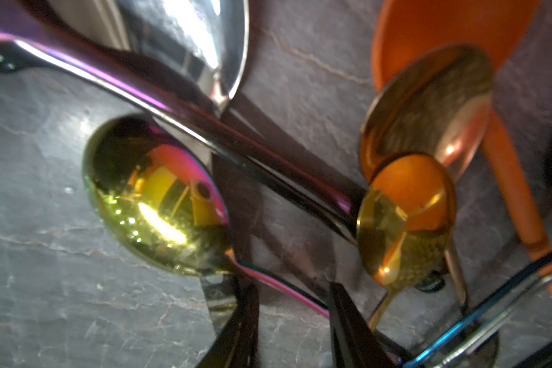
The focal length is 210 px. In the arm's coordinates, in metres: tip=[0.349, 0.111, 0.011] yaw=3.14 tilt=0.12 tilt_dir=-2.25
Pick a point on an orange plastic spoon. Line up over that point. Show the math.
Orange plastic spoon: at (449, 29)
Where the gripper would land: (293, 297)
Offset right in the picture ~ 0.043 m
Offset up in the picture ~ 0.098 m
Picture right, in the arm's axes = (cos(yaw), sin(yaw)) = (cos(3.14), sin(3.14)) = (-1.000, 0.002)
Picture up, in the arm's axes = (-sin(yaw), cos(yaw)) = (-0.002, -1.000)
Move = offset right * picture right + offset up * picture up = 0.043 * (-1.000, 0.002) + 0.098 * (-0.002, -1.000) = (-0.043, -0.098) m
Goal = tip + move = (0.349, 0.111) + (-0.043, -0.098) = (0.306, 0.013) m
Length of the move = sqrt((-0.043)**2 + (-0.098)**2) = 0.107 m
Already lined up (within 0.02 m)? 0.107 >= 0.02, so no
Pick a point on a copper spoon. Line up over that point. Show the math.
Copper spoon: at (432, 109)
Where the gripper would land: (293, 297)
Offset right in the picture ~ 0.040 m
Offset up in the picture ~ 0.078 m
Picture right, in the arm's axes = (cos(yaw), sin(yaw)) = (cos(3.14), sin(3.14)) = (-1.000, 0.002)
Picture up, in the arm's axes = (-sin(yaw), cos(yaw)) = (-0.002, -1.000)
Move = offset right * picture right + offset up * picture up = 0.040 * (-1.000, 0.002) + 0.078 * (-0.002, -1.000) = (-0.040, -0.078) m
Goal = tip + move = (0.349, 0.111) + (-0.040, -0.078) = (0.309, 0.033) m
Length of the move = sqrt((-0.040)**2 + (-0.078)**2) = 0.088 m
Already lined up (within 0.02 m)? 0.088 >= 0.02, so no
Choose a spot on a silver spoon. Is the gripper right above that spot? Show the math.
Silver spoon: at (192, 40)
Where the gripper would land: (293, 297)
Offset right in the picture ~ -0.029 m
Offset up in the picture ~ 0.094 m
Picture right, in the arm's axes = (cos(yaw), sin(yaw)) = (cos(3.14), sin(3.14)) = (-1.000, 0.002)
Picture up, in the arm's axes = (-sin(yaw), cos(yaw)) = (-0.002, -1.000)
Move = offset right * picture right + offset up * picture up = -0.029 * (-1.000, 0.002) + 0.094 * (-0.002, -1.000) = (0.029, -0.094) m
Goal = tip + move = (0.349, 0.111) + (0.029, -0.094) = (0.378, 0.017) m
Length of the move = sqrt(0.029**2 + (-0.094)**2) = 0.098 m
Lined up (within 0.02 m)? 0.098 >= 0.02, so no
